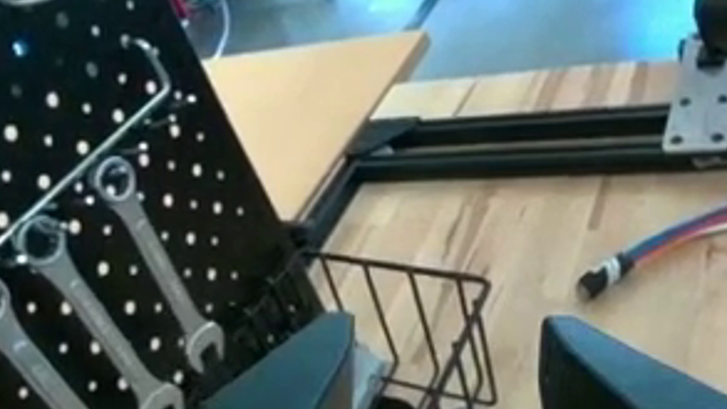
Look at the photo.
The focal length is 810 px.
Pixel [418, 107] is at a depth of 33in.
Pixel [356, 169] is at a depth of 30in.
Pixel [373, 90] is at a depth of 38in.
Pixel [279, 365] is at a depth of 3in.
Pixel [616, 254] is at a depth of 23in.
